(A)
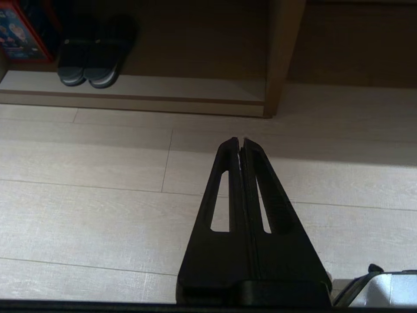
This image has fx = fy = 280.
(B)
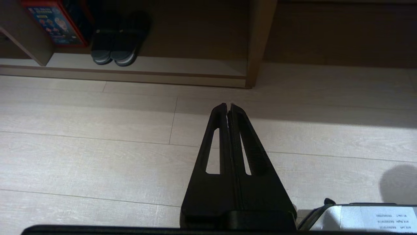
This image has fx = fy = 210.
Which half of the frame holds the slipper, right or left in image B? left
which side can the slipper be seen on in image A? left
